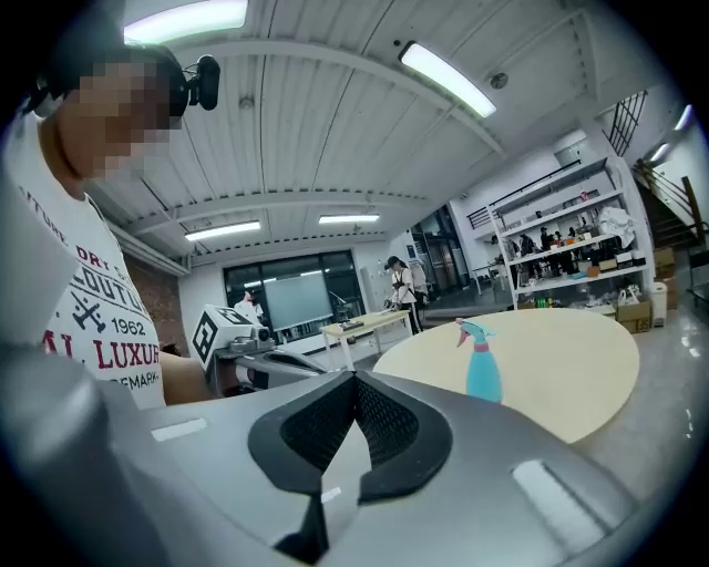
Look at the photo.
Of the spot at (252,174) and the bottle at (483,366), nearest the camera position is the bottle at (483,366).
The segment joining the bottle at (483,366) and the spot at (356,292) has a length of 4.7 m.
The spot at (337,349) appears at a camera distance of 3.8 m.
